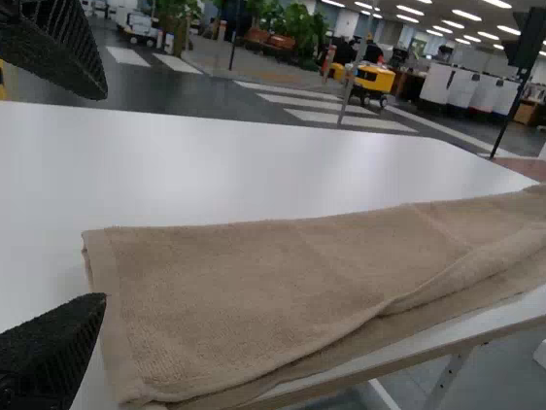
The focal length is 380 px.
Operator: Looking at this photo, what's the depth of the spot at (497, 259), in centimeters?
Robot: 43.0cm
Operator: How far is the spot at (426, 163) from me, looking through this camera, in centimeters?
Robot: 81.2cm
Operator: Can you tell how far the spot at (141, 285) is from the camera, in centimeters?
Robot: 26.6cm
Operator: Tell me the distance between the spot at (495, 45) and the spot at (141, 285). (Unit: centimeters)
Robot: 1009.3cm
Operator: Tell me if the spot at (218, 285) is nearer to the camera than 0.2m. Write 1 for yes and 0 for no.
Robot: 0
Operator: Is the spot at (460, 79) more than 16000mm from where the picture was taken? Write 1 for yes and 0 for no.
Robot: 0
